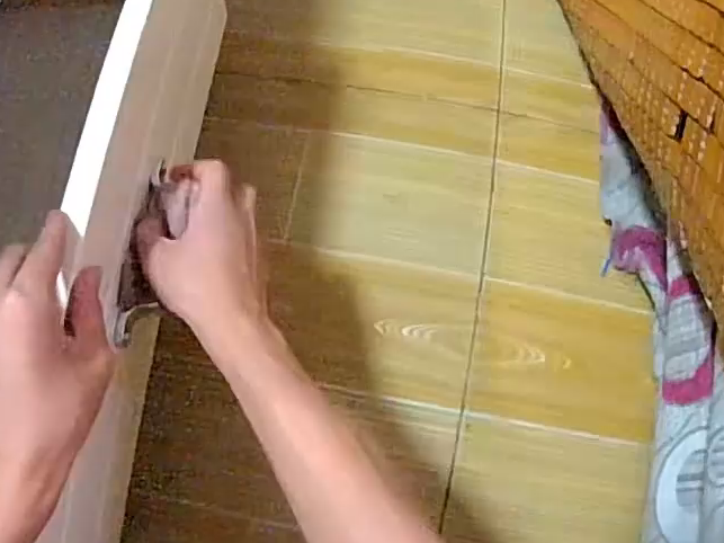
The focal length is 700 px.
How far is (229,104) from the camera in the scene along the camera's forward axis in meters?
0.767

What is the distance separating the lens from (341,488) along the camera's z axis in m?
0.336

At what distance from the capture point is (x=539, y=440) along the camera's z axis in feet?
2.022

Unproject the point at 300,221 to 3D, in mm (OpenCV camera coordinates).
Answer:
(-62, -51, 713)

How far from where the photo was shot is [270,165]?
0.736 meters

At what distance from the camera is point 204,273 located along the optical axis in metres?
0.414

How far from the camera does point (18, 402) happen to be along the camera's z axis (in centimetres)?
28.0

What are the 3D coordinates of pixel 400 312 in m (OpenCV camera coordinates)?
(0.037, 0.039, 0.663)

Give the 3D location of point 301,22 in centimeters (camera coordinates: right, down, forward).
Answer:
(-6.5, -29.9, 79.5)

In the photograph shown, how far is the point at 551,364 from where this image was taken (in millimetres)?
637

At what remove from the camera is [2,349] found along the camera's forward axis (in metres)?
0.282

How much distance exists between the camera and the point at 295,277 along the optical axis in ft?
2.256
